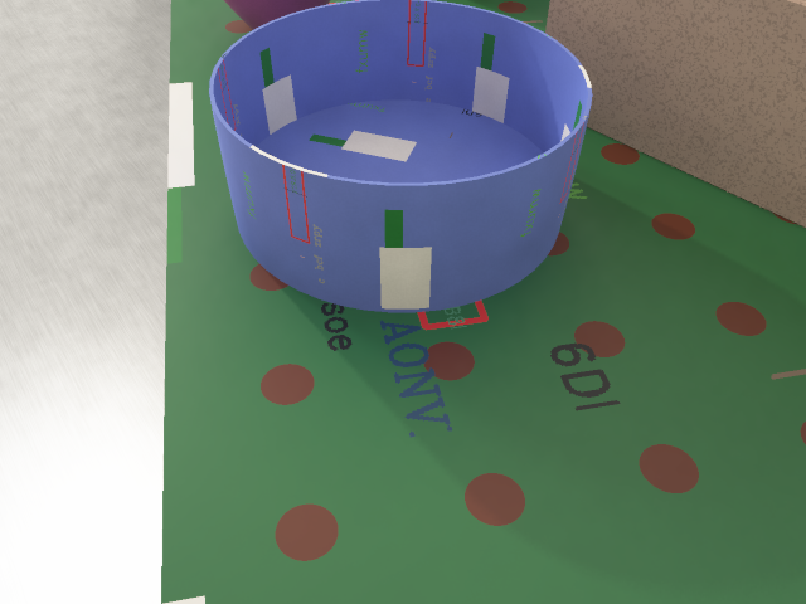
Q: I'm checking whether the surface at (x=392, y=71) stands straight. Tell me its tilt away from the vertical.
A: 3°
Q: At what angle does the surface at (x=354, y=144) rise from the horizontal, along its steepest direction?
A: 0°
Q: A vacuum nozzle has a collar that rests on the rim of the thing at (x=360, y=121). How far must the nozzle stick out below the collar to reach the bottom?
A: 4cm
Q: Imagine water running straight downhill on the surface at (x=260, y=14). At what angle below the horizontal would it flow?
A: 56°
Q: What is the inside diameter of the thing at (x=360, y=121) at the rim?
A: 13cm
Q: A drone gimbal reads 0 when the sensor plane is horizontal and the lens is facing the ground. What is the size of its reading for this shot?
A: 46°
